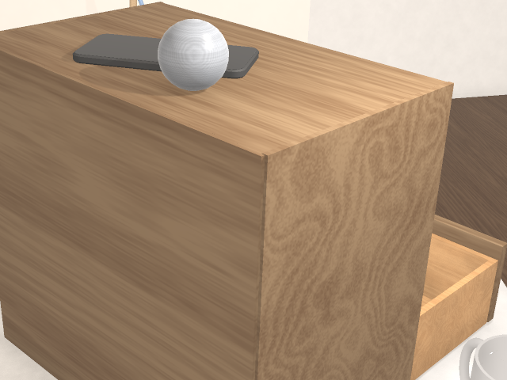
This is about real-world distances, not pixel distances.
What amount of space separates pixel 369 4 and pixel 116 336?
3166 mm

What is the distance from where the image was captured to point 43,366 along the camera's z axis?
89.2 centimetres

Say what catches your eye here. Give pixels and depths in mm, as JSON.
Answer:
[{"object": "ball", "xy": [192, 55], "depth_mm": 636}]

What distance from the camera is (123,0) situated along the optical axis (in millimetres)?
1689

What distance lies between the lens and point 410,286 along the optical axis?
30.81 inches

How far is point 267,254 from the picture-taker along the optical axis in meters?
0.593

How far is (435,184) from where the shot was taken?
751 millimetres

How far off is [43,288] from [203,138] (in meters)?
0.333

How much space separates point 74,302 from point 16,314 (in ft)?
0.446

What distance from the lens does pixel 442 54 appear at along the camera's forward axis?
3.925 m

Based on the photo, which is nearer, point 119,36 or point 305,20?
point 119,36

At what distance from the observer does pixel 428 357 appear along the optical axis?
35.31 inches

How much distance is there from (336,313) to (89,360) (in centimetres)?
26.8

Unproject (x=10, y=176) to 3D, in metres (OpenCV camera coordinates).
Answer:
(-0.241, -0.014, 0.815)

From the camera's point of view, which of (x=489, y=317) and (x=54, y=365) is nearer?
(x=54, y=365)

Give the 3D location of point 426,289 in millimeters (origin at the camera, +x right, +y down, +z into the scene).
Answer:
(217, 125, 1030)

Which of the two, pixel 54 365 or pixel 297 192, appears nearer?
pixel 297 192

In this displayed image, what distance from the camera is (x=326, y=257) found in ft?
2.147
